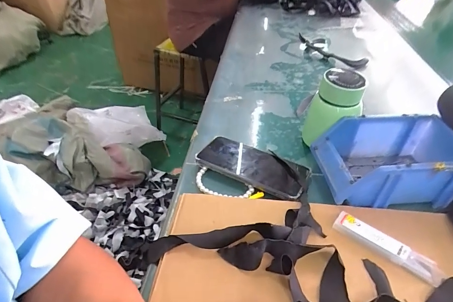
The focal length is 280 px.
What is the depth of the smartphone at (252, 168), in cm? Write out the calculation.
Opposite edges: (198, 152), (301, 193)
True size across the line of sight ≈ 16.4 cm
Apparent size = √((301 - 198)² + (193 - 152)²) = 111 px
Distance from the camera = focal length · true size / apparent size = 280 · 16.4 / 111 = 41.4 cm
